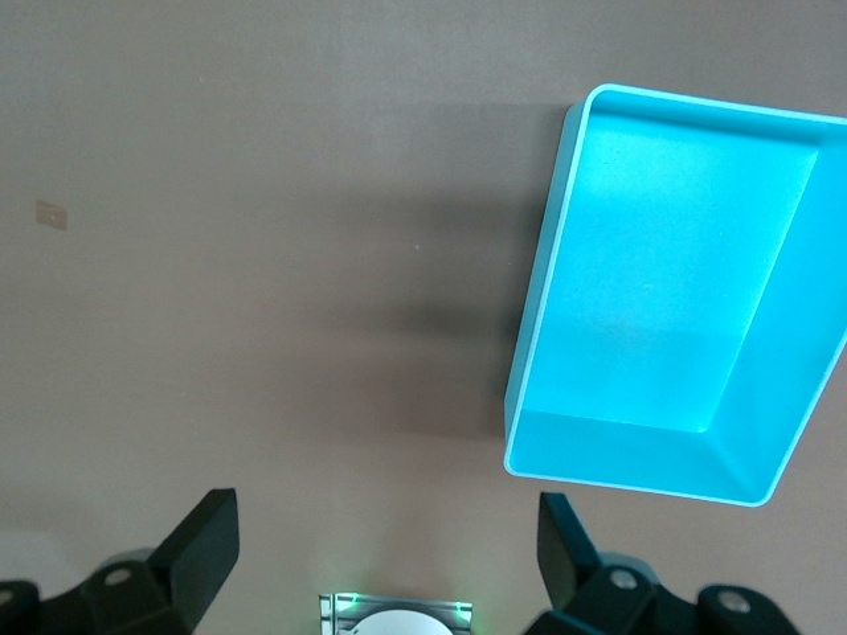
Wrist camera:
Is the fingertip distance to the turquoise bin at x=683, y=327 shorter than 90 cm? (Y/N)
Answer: Y
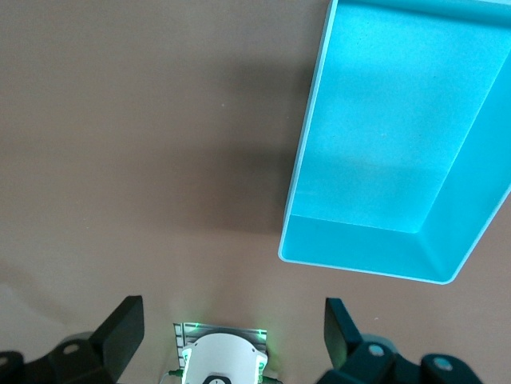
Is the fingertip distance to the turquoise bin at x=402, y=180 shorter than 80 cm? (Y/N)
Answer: Y
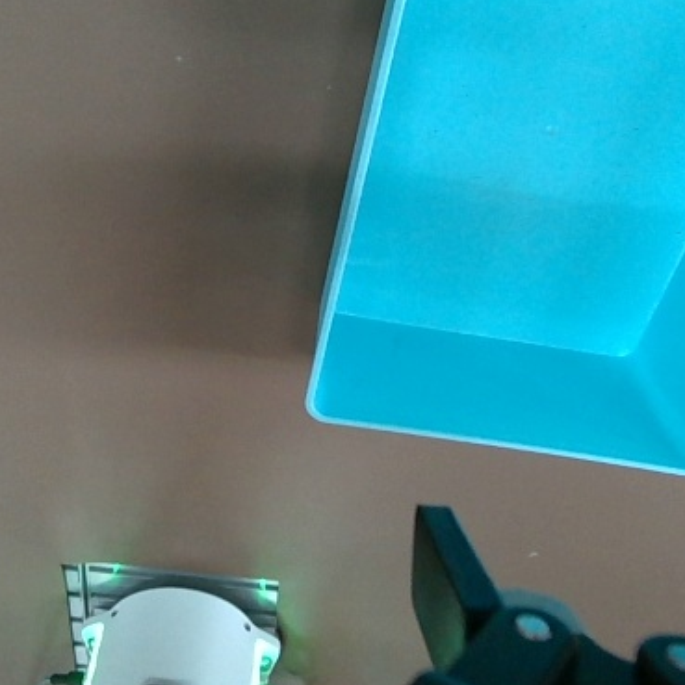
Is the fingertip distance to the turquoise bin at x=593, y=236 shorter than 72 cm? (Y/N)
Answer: Y
